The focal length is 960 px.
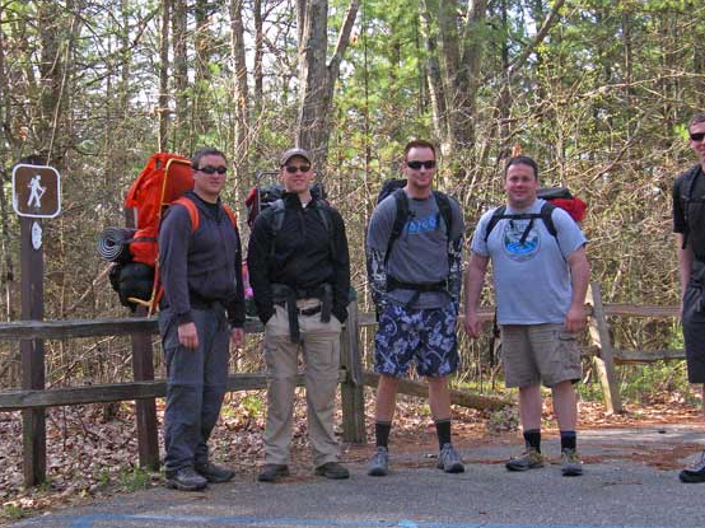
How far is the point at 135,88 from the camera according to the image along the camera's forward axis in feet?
43.0

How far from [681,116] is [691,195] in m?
11.8

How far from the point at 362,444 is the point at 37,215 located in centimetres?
342

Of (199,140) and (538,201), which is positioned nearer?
(538,201)

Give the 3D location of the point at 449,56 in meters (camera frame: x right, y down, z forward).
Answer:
(1.74, -3.71, 17.05)

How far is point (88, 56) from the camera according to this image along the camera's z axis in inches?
489

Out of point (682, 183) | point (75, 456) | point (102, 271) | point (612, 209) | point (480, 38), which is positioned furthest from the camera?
point (480, 38)

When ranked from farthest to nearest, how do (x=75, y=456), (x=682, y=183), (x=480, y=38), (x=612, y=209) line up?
1. (x=480, y=38)
2. (x=612, y=209)
3. (x=75, y=456)
4. (x=682, y=183)

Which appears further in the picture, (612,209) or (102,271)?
(612,209)

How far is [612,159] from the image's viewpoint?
13312mm

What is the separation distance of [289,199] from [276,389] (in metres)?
1.27

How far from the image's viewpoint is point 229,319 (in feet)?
21.1

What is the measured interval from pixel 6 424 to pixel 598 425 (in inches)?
244

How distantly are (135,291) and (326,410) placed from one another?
1.51 meters

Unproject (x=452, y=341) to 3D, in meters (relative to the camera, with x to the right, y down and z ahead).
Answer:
(0.66, 0.51, 6.34)

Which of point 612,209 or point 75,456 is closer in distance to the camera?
point 75,456

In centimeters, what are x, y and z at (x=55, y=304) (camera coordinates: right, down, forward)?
(-350, 48, 1128)

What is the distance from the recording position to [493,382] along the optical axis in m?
12.3

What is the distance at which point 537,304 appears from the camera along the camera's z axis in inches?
248

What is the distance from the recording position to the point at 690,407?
11236 mm

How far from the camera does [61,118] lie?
1169 centimetres

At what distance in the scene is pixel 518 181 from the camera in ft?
20.7

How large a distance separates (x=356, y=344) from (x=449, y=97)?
926 centimetres
